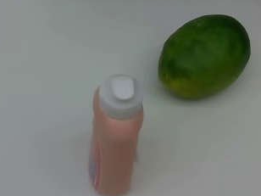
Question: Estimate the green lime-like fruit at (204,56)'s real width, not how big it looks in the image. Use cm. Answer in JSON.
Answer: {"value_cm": 7.9}

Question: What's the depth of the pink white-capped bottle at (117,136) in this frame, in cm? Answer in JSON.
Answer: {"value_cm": 32.9}

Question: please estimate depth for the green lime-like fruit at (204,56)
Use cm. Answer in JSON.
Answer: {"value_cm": 40.8}

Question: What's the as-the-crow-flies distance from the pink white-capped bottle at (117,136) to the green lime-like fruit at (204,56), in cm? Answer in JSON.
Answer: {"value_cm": 12.4}

